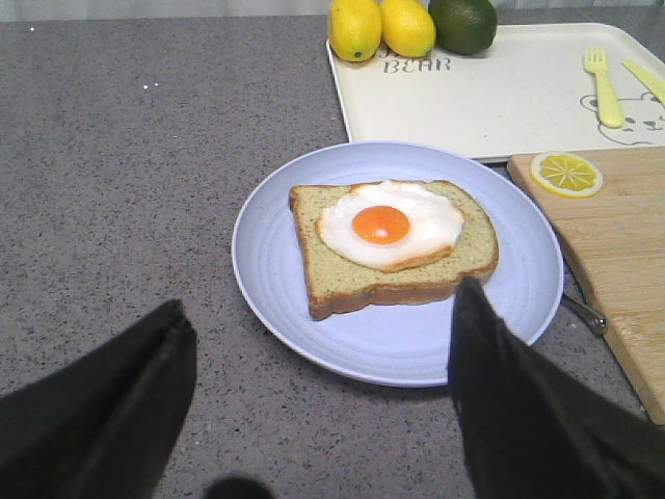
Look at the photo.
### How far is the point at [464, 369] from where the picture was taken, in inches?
4.1 inches

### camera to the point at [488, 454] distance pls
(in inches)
3.7 inches

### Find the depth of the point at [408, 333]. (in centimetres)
33.5 centimetres

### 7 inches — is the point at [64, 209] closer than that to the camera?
No

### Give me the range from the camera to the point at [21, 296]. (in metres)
0.351 metres

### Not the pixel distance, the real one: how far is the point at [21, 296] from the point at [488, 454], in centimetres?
35.3 centimetres

